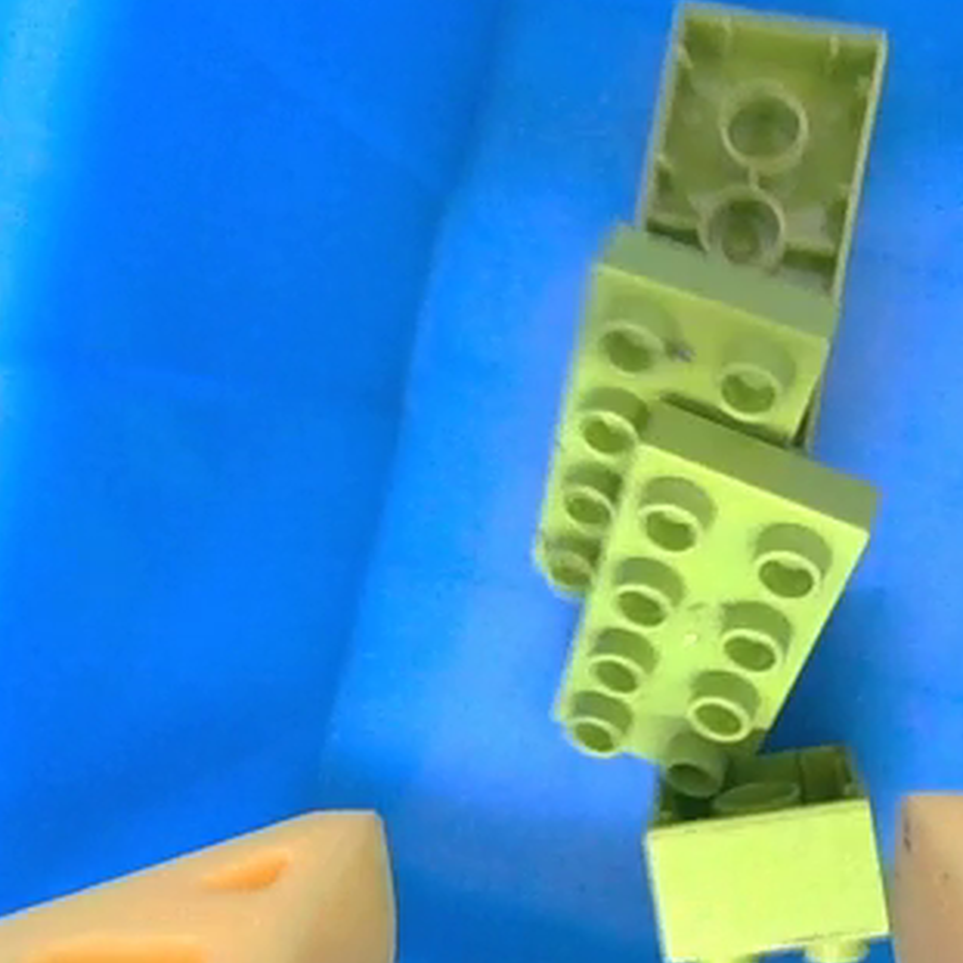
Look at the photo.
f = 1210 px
With y measured upward from the image's bottom edge, which of the green brick at x=735, y=546 or the green cube at x=679, y=323 comes first when sorting by y ascending?
Options: the green cube | the green brick
Answer: the green brick
With image rows numbered from the top starting at zero, is the row number of the green cube at x=679, y=323 smaller than that of the green brick at x=735, y=546?
Options: yes | no
Answer: yes
